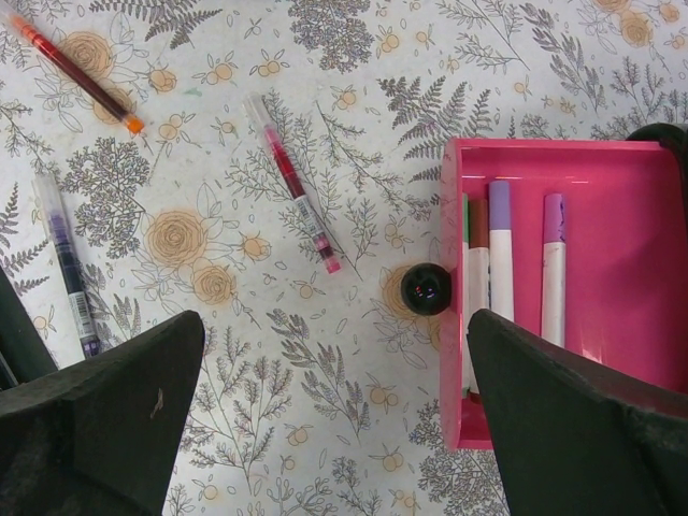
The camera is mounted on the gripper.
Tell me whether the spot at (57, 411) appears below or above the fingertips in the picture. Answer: Below
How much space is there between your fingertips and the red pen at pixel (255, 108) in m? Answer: 0.231 metres
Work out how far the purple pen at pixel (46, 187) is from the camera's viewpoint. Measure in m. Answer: 0.308 metres
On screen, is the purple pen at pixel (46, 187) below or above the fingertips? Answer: Above
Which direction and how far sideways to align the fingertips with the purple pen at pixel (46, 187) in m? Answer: Left by 0.194 metres
